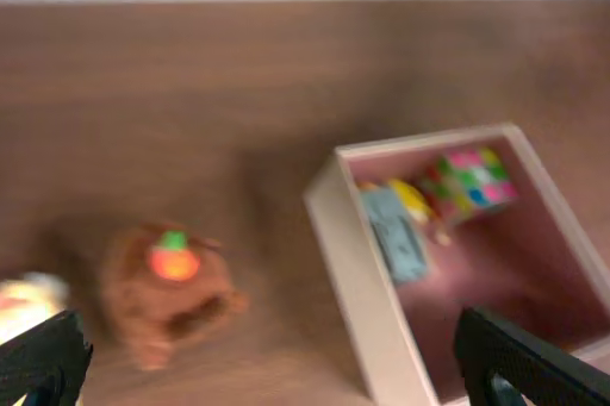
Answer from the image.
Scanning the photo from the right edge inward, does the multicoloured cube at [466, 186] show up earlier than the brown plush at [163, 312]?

Yes.

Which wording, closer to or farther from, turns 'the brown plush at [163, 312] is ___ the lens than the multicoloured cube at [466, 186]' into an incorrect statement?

Farther from.

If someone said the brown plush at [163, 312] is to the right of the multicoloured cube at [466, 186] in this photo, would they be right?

No.

